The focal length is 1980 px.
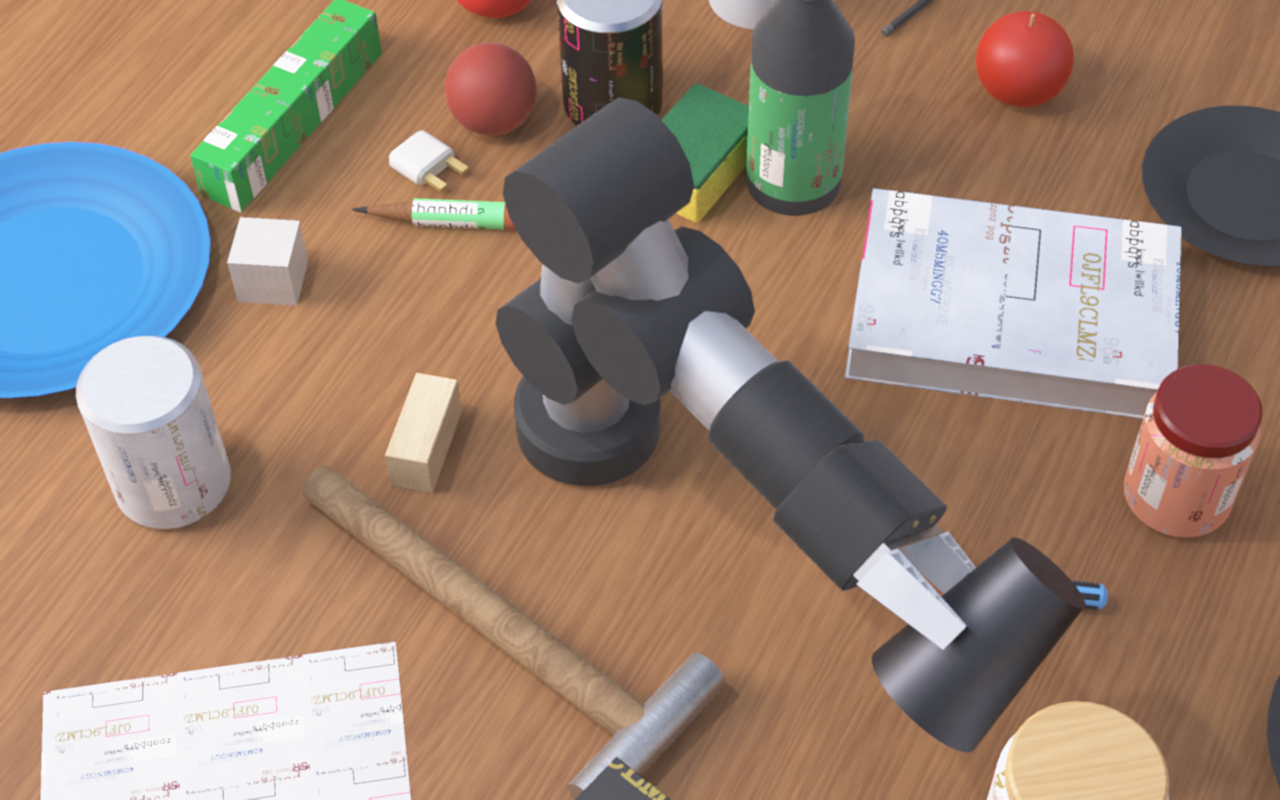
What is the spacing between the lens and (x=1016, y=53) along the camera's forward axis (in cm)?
142.0

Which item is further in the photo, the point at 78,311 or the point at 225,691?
the point at 78,311

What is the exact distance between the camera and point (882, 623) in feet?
3.950

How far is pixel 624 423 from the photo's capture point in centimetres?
125.4

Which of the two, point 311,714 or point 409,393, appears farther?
point 409,393

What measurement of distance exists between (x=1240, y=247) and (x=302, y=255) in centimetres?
64.7

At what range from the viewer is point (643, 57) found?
1.398 metres

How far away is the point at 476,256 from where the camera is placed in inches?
54.59

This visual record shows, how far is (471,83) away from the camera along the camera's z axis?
1.408m

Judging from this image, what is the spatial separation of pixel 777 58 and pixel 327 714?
509mm

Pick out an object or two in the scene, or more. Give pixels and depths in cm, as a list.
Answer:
- can (154, 431): 116.9 cm
- hammer (527, 637): 117.2 cm

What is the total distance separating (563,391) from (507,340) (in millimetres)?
49

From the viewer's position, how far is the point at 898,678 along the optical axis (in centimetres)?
105.5

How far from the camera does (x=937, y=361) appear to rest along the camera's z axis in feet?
4.229

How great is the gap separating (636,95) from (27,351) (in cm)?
45.8

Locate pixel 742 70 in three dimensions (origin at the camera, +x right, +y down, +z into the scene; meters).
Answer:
(0.077, -0.249, 1.496)

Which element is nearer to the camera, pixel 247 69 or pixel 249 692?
pixel 249 692

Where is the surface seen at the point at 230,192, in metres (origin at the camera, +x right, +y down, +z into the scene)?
(-0.289, -0.147, 1.401)
